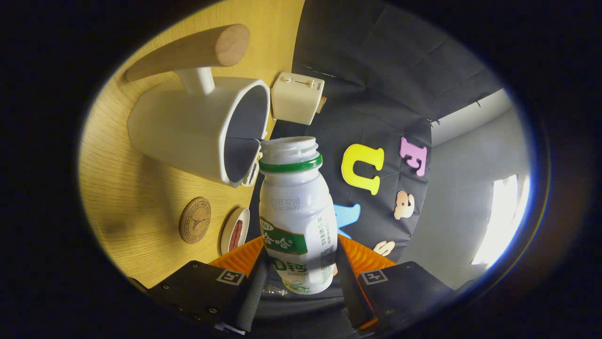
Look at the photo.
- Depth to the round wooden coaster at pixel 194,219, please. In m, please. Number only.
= 0.215
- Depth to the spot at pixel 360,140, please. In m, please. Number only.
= 1.042
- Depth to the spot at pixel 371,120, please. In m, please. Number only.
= 1.083
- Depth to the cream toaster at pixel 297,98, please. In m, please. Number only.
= 0.501
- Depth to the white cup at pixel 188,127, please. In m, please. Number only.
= 0.061
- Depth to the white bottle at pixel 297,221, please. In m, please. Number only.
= 0.086
